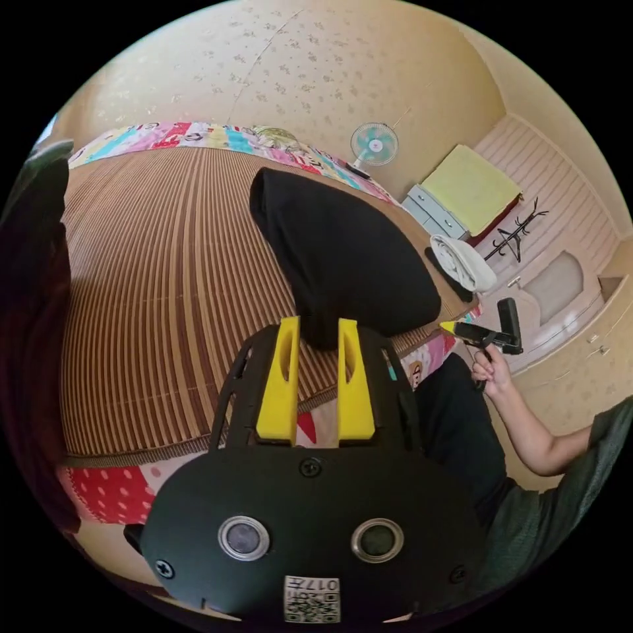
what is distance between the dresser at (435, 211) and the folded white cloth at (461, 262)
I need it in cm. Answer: approx 167.7cm
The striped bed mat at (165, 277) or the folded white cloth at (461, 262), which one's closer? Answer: The striped bed mat is in front.
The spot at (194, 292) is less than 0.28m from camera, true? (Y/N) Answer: Y
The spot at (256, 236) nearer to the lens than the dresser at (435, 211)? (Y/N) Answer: Y
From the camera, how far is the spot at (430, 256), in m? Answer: About 0.761m from the camera.
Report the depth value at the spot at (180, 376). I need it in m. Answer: The depth is 0.139m.
